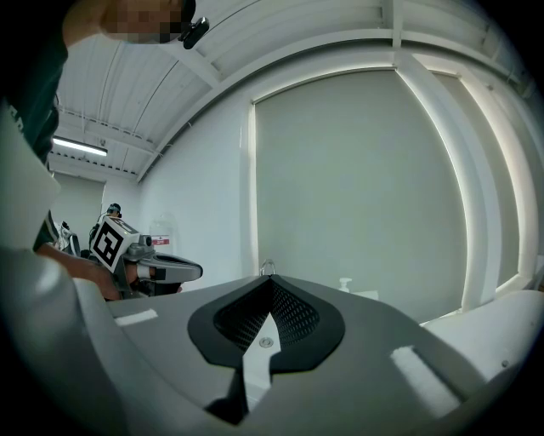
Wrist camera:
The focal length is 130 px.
**Question:** How much distance separates the camera from the surface at (316, 123)? Use cm. Leave out the unit.
**Answer:** 82.6

**Question:** What distance separates the surface at (281, 106) from the camera? Use cm. Leave out the unit.
**Answer:** 98.0

**Question:** Say the depth of the surface at (248, 251). Use cm. Leave out the unit.
**Answer:** 87.1

**Question:** How far away from the viewer does the surface at (159, 187) sit? Use cm. Leave out the unit.
**Answer:** 170.8

**Question:** How far does the surface at (193, 165) sit from the surface at (218, 268)? Use cm. Leave out the unit.
**Answer:** 108.4

**Question:** If you stretched a string from the surface at (248, 251) straight to the surface at (281, 106), how long would it be? Use cm. Leave out the unit.
**Answer:** 128.5

